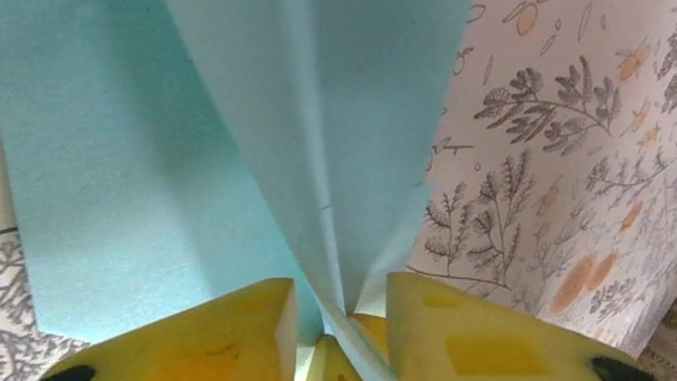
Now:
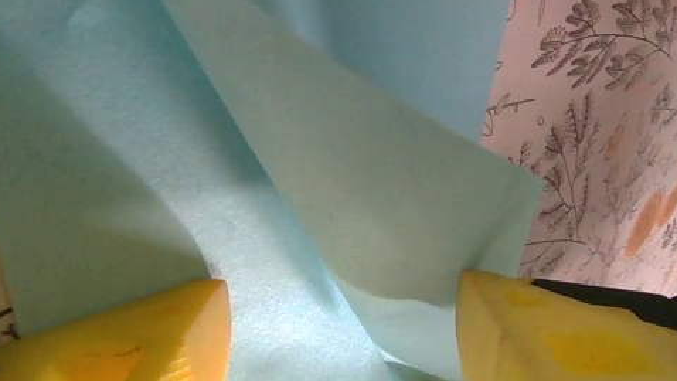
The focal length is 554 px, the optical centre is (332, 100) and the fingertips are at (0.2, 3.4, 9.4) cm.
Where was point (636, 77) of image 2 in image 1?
[574, 145]
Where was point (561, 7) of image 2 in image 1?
[506, 72]
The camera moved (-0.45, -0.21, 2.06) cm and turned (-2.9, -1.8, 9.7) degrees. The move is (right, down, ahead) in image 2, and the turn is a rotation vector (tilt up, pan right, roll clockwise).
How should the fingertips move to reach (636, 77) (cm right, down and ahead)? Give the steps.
In image 1: (574, 145)
Lens distortion: small
With the camera's turn undone = (574, 145) rotated by (2.9, 1.8, -9.7) degrees = (597, 74)
Parallax in x = 597 - 636 = -39 px
Pixels from centre = 597 - 332 = 265 px
Depth = (focal length * move right - pixels from centre * move ahead) / parallax = (554 * (-0.45) - 265 * 2.06) / (-39) = (-249.3 - 545.9) / (-39) = -795.2 / (-39) = 20.4 cm
Right of the camera = (x - centre x) * depth / focal length = (636 - 332) * 20.4 / 554 = 11.2 cm
Down from the camera = (y - centre y) * depth / focal length = (77 - 100) * 20.4 / 554 = -0.8 cm
Offset = (right, down, depth) - fingertips = (11.2, -0.8, 20.4) - (0.2, 3.4, 9.4) = (11.0, -4.2, 11.0) cm
Between the fingers? no
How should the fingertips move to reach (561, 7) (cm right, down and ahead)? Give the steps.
In image 1: (506, 72)
Lens distortion: small
With the camera's turn undone = (506, 72) rotated by (2.9, 1.8, -9.7) degrees = (516, 13)
Parallax in x = 516 - 561 = -45 px
Pixels from centre = 516 - 332 = 184 px
Depth = (focal length * move right - pixels from centre * move ahead) / parallax = (554 * (-0.45) - 184 * 2.06) / (-45) = (-249.3 - 379.04) / (-45) = -628.34 / (-45) = 14.0 cm
Right of the camera = (x - centre x) * depth / focal length = (561 - 332) * 14.0 / 554 = 5.8 cm
Down from the camera = (y - centre y) * depth / focal length = (7 - 100) * 14.0 / 554 = -2.4 cm
Offset = (right, down, depth) - fingertips = (5.8, -2.4, 14.0) - (0.2, 3.4, 9.4) = (5.6, -5.8, 4.6) cm
Between the fingers? no
